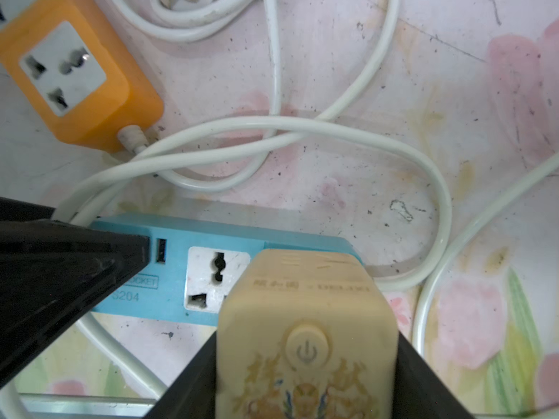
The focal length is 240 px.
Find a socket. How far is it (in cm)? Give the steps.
Pixel: (64, 70)
Endpoints: (36, 88), (88, 49)
Span in the image = √((88 - 36)² + (88 - 49)²) = 65 px
Actual span ≈ 3.4 cm
Depth = focal length × actual span / span in the image = 240 × 3.4 / 65 = 12.6 cm
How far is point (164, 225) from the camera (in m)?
0.14
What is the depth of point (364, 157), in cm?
16.0
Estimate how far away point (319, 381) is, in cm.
6.8
